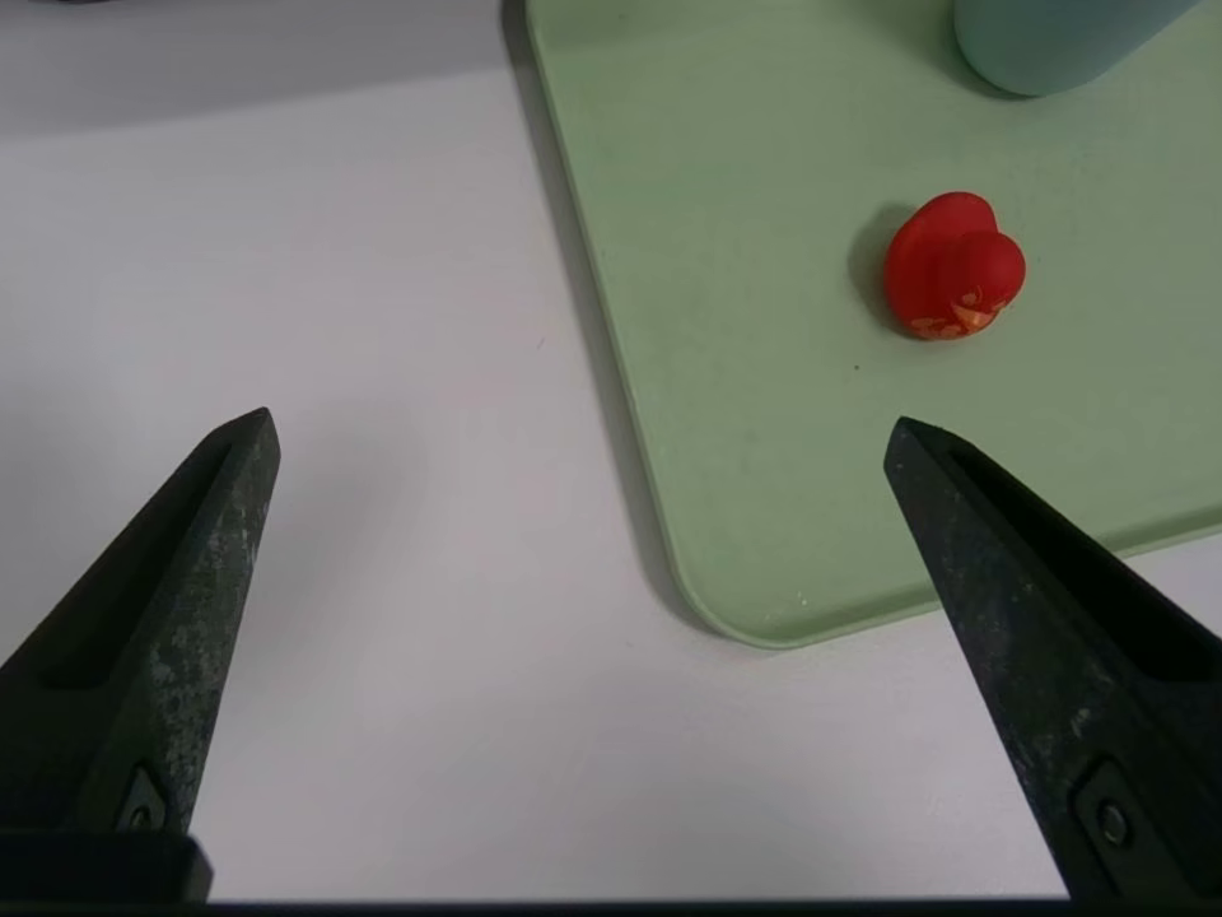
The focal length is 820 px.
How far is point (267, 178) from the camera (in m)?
0.284
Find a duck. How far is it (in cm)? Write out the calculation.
Position in the image: (955, 265)
Edges: (911, 216), (988, 327)
Size in pixels = √((988 − 911)² + (327 − 216)²) = 135 px
Real size ≈ 4.7 cm
Distance = focal length × real size / size in pixels = 820 × 4.7 / 135 = 28.5 cm
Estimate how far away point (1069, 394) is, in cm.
30.0
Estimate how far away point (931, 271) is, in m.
0.275
